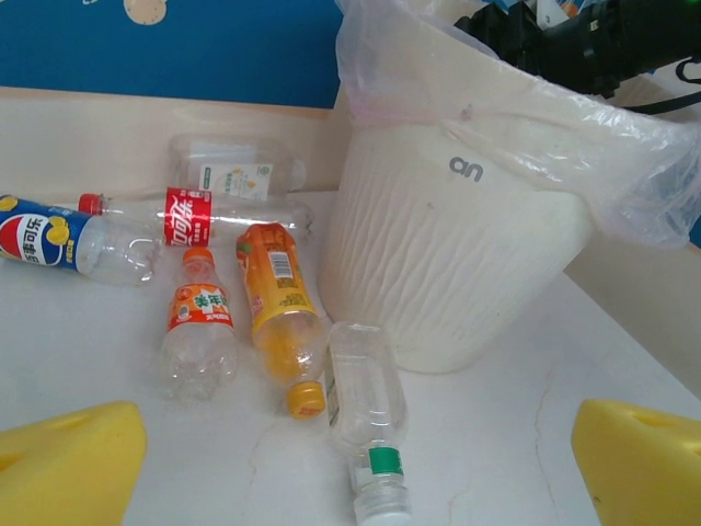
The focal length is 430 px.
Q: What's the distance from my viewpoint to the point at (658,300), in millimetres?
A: About 641 millimetres.
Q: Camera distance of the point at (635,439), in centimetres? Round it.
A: Somewhere near 7 centimetres.
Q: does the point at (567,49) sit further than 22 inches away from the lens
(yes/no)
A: no
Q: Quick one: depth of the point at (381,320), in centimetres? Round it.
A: The camera is 41 centimetres from the point at (381,320).
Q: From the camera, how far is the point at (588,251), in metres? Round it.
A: Roughly 0.72 metres from the viewpoint.
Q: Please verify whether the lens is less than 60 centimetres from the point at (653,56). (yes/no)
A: yes
